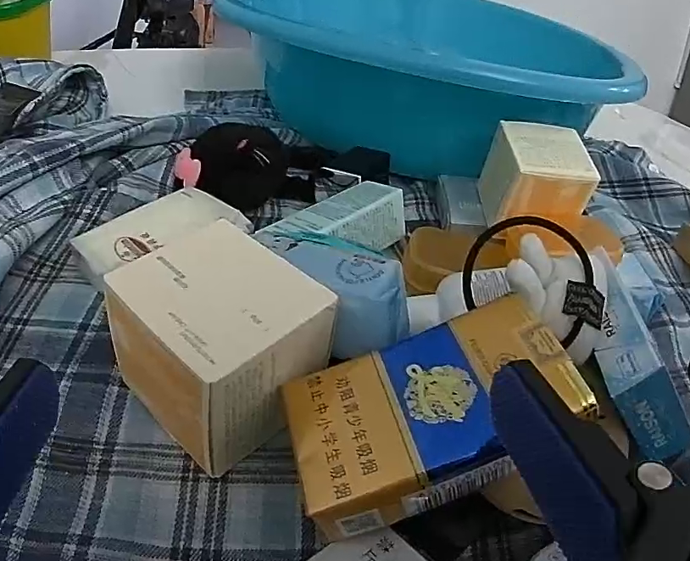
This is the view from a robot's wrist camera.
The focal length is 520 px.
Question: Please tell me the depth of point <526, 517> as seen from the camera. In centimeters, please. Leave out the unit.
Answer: 16.5

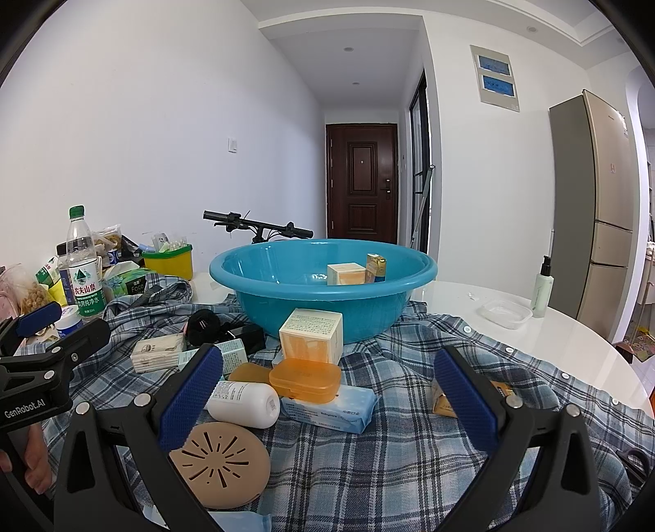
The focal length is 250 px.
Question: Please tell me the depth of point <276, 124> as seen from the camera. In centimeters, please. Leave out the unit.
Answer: 187.7

